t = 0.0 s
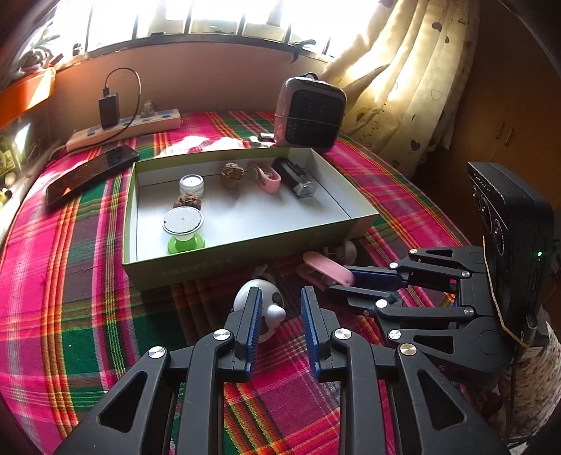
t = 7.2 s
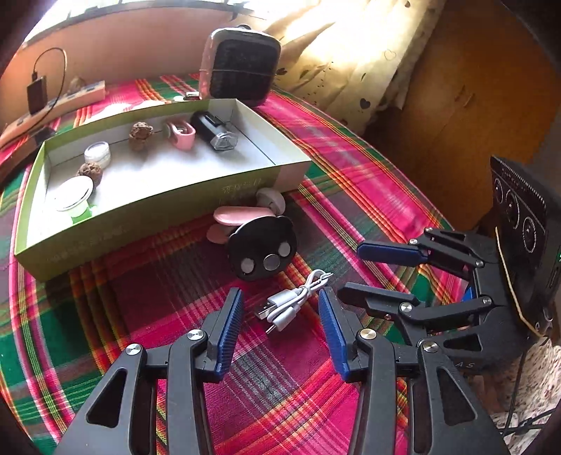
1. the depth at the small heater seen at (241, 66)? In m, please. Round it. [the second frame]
about 0.24 m
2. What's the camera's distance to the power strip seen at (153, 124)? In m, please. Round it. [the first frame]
about 0.32 m
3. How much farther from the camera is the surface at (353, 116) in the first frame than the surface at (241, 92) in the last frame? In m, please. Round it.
0.35 m
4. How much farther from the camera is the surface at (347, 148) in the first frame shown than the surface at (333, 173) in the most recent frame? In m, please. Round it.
0.19 m
